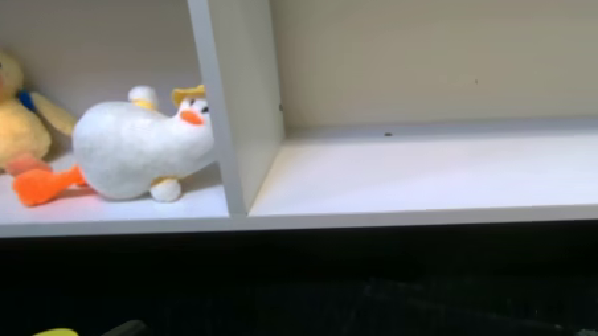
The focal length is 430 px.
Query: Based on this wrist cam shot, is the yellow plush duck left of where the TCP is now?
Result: Yes.
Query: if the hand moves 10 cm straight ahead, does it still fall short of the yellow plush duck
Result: Yes.
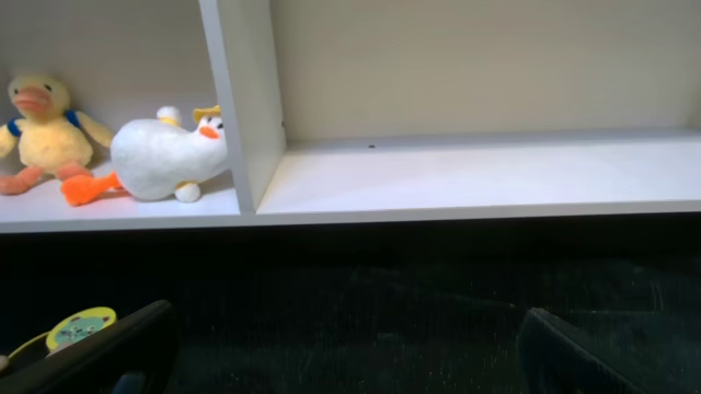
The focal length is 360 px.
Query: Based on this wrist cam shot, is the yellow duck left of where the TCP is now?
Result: Yes.
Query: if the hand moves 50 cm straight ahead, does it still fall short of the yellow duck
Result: No.
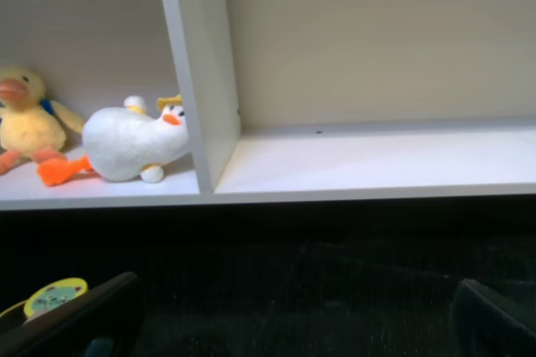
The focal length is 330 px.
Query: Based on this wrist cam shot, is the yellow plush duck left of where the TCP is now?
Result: Yes.
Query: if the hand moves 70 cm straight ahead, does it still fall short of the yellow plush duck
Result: No.
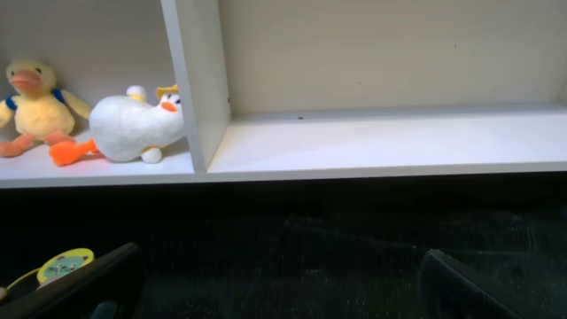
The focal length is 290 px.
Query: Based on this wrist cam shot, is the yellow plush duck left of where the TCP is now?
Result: Yes.
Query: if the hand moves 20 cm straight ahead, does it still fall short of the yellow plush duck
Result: Yes.
